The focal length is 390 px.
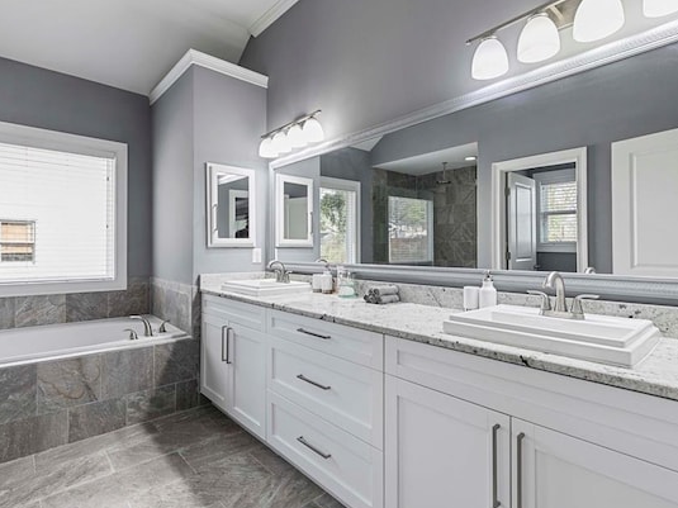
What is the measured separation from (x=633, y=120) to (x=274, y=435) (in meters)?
2.16

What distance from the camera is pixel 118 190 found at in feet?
12.1

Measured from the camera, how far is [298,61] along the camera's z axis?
9.70 feet

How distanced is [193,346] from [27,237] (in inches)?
66.8

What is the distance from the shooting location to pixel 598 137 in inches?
55.9

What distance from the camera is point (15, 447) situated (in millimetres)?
2365

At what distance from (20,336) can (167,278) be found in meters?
1.10

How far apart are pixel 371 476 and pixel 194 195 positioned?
2294mm

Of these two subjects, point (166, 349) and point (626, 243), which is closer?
point (626, 243)

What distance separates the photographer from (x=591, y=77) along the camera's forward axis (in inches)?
56.0

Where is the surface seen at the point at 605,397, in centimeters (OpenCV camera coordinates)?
(63, 34, 90)

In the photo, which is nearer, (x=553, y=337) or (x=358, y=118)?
(x=553, y=337)

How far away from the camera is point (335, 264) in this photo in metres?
2.64

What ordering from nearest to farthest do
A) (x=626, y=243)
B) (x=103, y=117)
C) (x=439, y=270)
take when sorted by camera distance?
(x=626, y=243) < (x=439, y=270) < (x=103, y=117)

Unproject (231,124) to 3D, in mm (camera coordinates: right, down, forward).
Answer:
(-845, -1027, 3135)

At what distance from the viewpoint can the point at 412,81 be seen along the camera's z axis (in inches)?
83.3

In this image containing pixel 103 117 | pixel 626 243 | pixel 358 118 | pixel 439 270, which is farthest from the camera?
pixel 103 117

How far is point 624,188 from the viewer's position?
135 cm

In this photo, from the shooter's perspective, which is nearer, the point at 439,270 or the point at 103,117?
the point at 439,270

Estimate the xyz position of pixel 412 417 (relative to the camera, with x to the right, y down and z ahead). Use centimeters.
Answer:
(26, 57, 135)

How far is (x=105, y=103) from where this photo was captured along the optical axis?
3613 mm

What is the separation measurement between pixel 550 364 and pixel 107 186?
389 cm

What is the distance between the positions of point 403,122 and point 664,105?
1.19 meters
